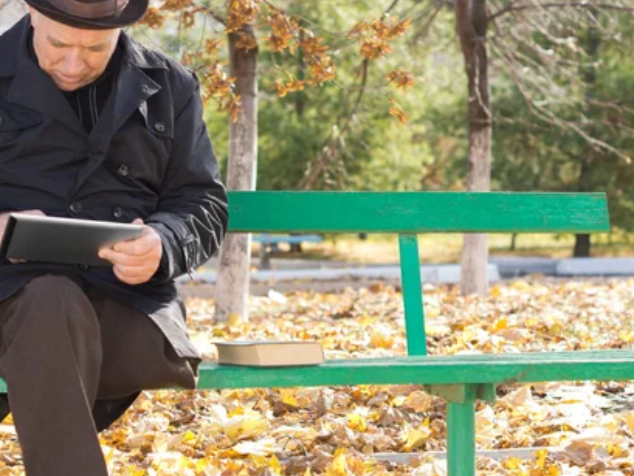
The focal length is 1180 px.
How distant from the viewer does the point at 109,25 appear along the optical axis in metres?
2.97

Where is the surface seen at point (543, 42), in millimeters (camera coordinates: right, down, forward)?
(3732, -3222, 19489)

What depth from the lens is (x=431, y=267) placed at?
16.3 meters

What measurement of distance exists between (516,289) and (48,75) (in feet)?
28.4

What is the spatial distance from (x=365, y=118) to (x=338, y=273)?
4.64m

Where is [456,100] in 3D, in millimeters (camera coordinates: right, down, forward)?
(2702, -2673, 22859)

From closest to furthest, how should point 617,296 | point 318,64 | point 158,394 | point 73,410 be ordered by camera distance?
1. point 73,410
2. point 158,394
3. point 318,64
4. point 617,296

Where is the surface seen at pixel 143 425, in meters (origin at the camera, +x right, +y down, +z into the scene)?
(-0.64, 0.69, 4.30)

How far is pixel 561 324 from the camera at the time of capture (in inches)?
262

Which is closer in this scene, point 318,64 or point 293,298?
point 318,64

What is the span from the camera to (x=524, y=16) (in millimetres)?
11051

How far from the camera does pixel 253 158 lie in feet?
26.2

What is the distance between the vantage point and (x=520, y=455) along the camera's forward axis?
3918 mm

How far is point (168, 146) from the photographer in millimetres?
3322

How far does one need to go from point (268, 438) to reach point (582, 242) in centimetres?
1886

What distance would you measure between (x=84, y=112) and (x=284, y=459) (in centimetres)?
134

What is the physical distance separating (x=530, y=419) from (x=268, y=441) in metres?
1.03

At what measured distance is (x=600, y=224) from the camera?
4025mm

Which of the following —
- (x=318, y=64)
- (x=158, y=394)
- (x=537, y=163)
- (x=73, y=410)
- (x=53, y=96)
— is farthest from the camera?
(x=537, y=163)

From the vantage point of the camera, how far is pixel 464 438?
3210 millimetres

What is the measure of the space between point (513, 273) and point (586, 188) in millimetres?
3840

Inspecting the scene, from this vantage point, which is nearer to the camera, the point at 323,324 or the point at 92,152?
the point at 92,152
